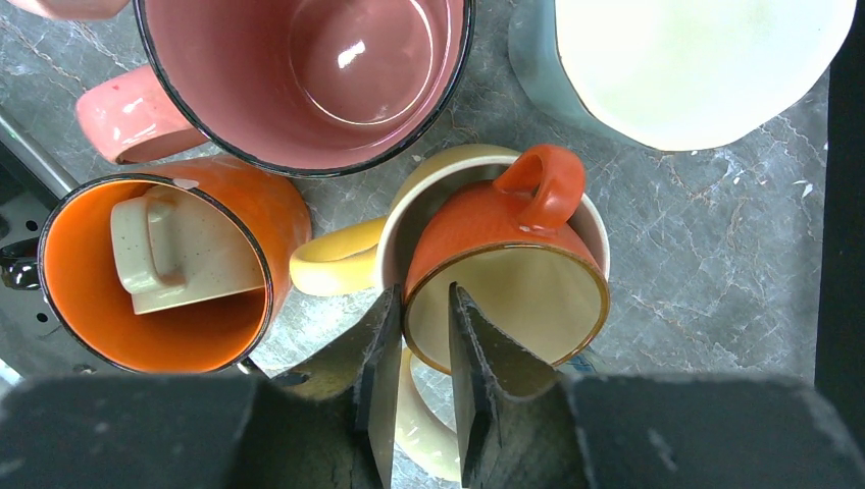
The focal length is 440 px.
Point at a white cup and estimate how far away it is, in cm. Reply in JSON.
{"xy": [185, 255], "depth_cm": 17.7}
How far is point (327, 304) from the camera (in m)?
0.267
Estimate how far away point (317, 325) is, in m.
0.271
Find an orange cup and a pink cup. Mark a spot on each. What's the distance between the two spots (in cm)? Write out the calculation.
Orange cup: pixel (500, 245), depth: about 11.8 cm
Pink cup: pixel (310, 82), depth: about 21.8 cm
Offset across the image: about 11.3 cm
Depth offset = 21.8 - 11.8 = 10.0 cm
Distance = sqrt(offset across the image^2 + depth offset^2) = sqrt(11.3^2 + 10.0^2) = 15.1 cm
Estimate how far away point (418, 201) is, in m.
0.155
